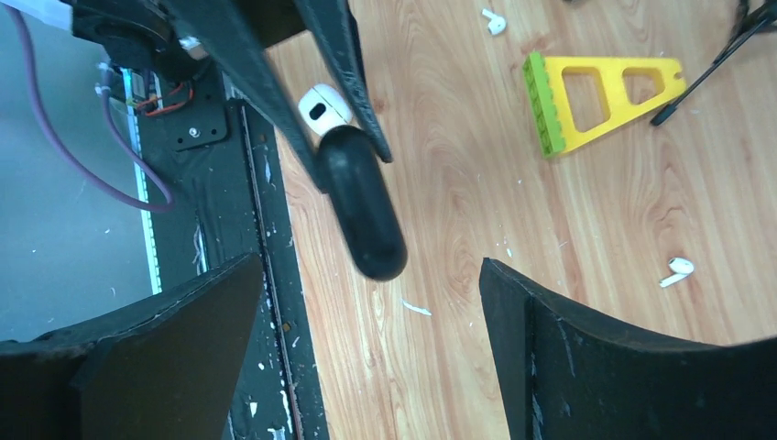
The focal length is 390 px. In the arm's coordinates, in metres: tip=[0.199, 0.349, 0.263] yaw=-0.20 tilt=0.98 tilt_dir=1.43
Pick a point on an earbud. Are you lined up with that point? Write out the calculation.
Earbud: pixel (681, 266)
Where the gripper would land if it went straight down: (370, 265)
Offset right in the picture ≈ 0.252 m
Offset up in the picture ≈ -0.006 m
Picture right, in the arm's axes = (cos(yaw), sin(yaw)) = (cos(-0.20), sin(-0.20)) = (0.980, -0.199)
Picture up, in the arm's axes = (-sin(yaw), cos(yaw)) = (0.199, 0.980)
Move = offset right · picture right + offset up · picture up = 0.252 · (0.980, -0.199) + (-0.006) · (0.199, 0.980) = (0.246, -0.056) m
Goal = tip + move = (0.199, 0.349) + (0.246, -0.056) = (0.445, 0.293) m
Distance to move = √(0.246² + (-0.056)²) = 0.252 m
Lined up (within 0.02 m)? 0.252 ≥ 0.02, so no
